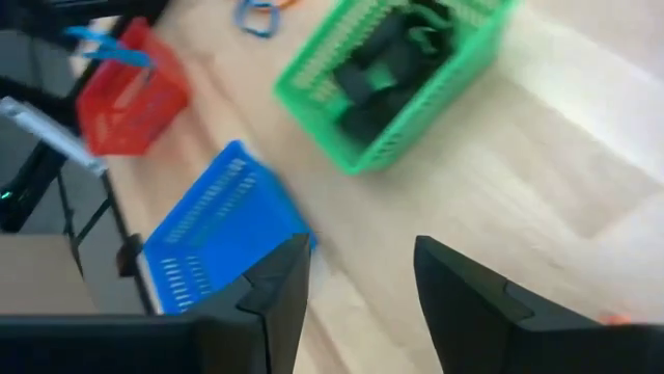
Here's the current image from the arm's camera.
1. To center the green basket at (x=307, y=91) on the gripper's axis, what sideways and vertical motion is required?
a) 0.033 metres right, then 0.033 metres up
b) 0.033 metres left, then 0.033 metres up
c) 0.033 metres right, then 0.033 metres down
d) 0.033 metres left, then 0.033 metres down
b)
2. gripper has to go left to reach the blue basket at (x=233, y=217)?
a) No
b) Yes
b)
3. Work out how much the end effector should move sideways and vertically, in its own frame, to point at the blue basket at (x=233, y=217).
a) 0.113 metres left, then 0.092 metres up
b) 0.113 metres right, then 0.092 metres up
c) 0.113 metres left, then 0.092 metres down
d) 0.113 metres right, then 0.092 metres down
c)
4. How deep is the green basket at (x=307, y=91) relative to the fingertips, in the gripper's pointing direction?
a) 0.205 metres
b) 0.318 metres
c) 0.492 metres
a)
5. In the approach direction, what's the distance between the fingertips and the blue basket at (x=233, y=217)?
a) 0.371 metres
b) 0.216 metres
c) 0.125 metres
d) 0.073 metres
b)
